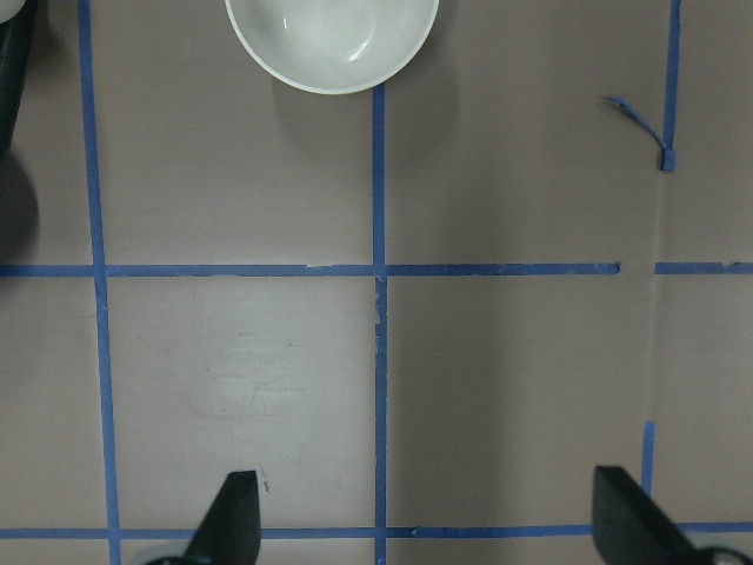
How far is the fingertip position from the bowl at (x=322, y=46), in mm?

371

